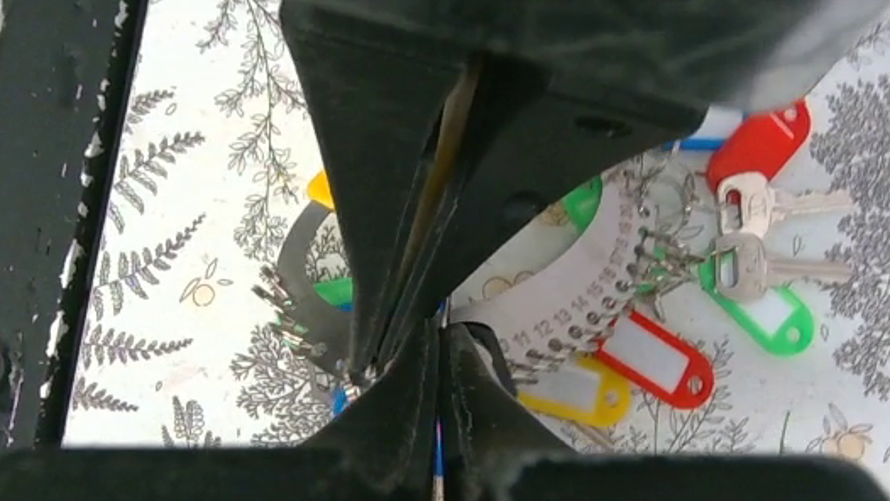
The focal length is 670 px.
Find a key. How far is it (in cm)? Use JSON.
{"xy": [767, 207], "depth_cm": 24.0}
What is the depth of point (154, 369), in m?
0.22
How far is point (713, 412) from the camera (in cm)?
22.9
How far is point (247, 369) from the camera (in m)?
0.22
